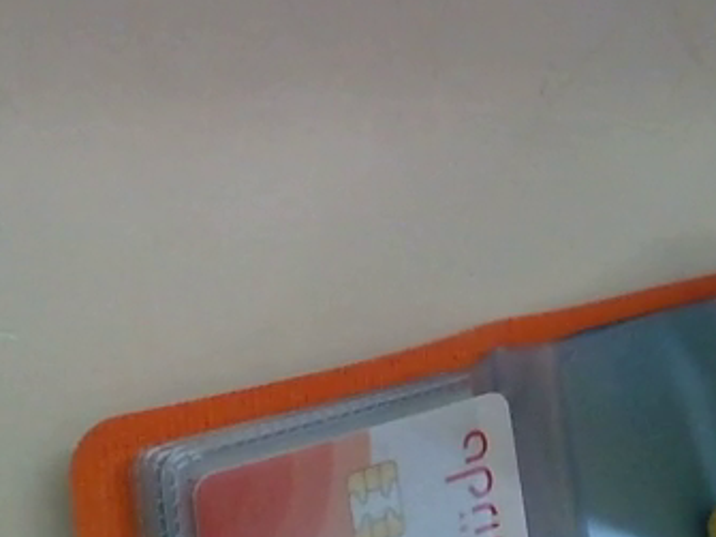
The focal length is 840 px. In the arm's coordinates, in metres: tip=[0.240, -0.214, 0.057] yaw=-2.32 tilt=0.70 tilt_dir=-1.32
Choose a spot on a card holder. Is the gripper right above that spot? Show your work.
Card holder: pixel (107, 499)
Spot straight below the gripper: (237, 457)
Error right in the image ≈ -0.017 m
Error up in the image ≈ -0.007 m
Image right, in the arm's axes = (cos(yaw), sin(yaw)) = (cos(-2.32), sin(-2.32)) = (-0.681, -0.732)
Image up, in the arm's axes = (-sin(yaw), cos(yaw)) = (0.732, -0.681)
Move = error right · image right + error up · image up = -0.017 · (-0.681, -0.732) + (-0.007) · (0.732, -0.681) = (0.006, 0.017) m
Target = tip + move = (0.240, -0.214) + (0.006, 0.017) = (0.246, -0.197) m
Distance to move = √(0.006² + 0.017²) = 0.018 m
Lined up (within 0.02 m)? 0.018 < 0.02, so yes
